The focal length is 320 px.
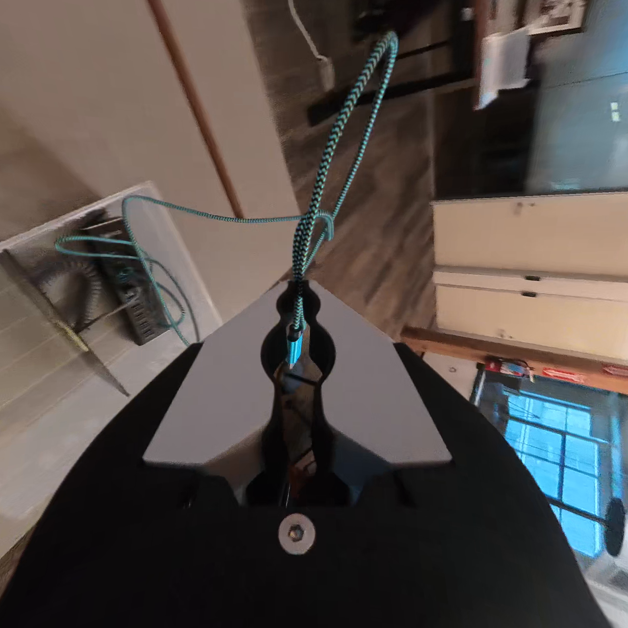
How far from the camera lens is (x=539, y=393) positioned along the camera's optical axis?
4608 mm

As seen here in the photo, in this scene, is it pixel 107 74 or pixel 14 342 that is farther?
pixel 107 74

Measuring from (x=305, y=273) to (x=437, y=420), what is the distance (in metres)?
1.95

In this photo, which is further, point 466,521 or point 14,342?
point 14,342

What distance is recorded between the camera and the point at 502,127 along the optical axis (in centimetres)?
318.8

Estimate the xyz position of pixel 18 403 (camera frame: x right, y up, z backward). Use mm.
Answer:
(-335, -101, -347)

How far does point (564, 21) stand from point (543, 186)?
1861 mm

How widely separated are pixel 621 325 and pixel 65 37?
510.8 centimetres

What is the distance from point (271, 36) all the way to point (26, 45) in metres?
1.54

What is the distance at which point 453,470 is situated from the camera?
6.4 centimetres

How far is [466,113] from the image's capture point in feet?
10.69

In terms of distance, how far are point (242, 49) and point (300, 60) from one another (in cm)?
142.9

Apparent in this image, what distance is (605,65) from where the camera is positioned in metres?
2.63

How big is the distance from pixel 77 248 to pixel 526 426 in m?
5.75

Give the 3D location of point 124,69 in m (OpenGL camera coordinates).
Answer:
(-0.235, 0.302, -0.383)

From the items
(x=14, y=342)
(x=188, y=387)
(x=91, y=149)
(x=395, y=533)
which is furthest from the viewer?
(x=91, y=149)

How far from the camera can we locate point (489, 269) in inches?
164.16

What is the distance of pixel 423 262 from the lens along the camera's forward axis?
4034mm

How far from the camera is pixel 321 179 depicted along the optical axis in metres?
0.14

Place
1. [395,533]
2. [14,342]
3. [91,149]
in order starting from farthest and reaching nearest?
[91,149], [14,342], [395,533]

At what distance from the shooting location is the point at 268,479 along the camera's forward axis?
44.91 inches

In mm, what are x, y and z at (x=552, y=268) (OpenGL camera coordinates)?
(2707, 520, -3791)
